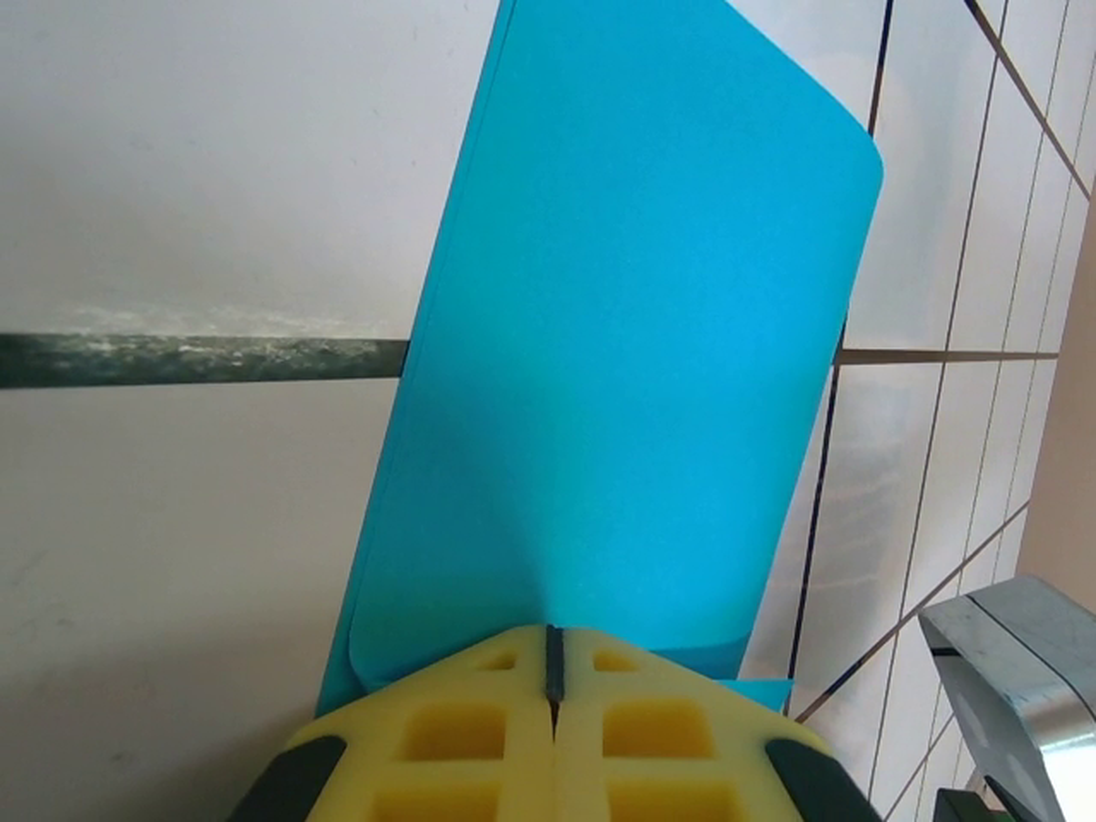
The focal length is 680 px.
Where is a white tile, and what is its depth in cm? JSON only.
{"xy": [999, 213], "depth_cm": 25.8}
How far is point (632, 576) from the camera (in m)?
0.11
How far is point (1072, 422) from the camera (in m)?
0.47
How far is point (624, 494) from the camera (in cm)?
10.4
